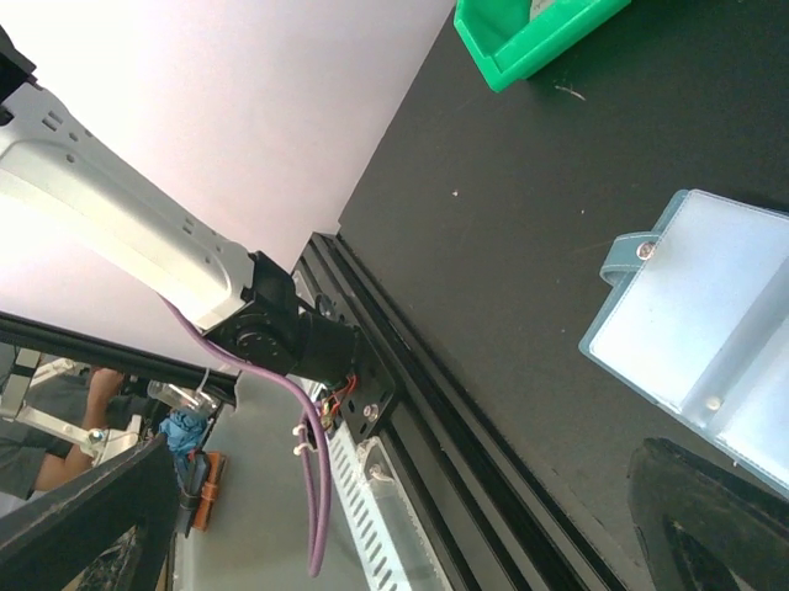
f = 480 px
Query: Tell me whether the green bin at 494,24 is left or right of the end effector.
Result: right
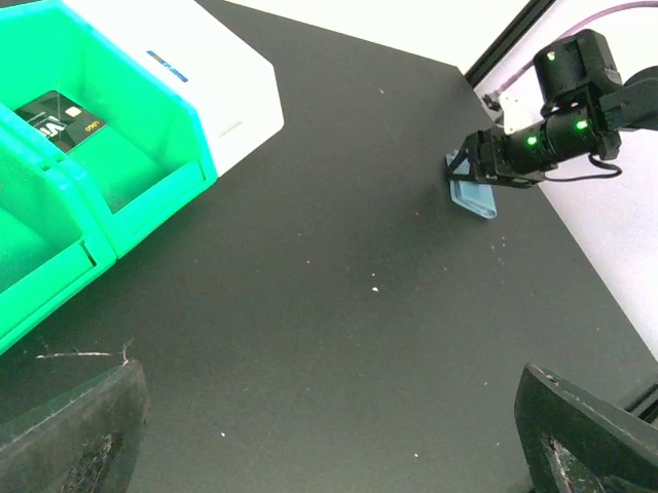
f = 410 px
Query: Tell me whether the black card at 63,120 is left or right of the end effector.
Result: left
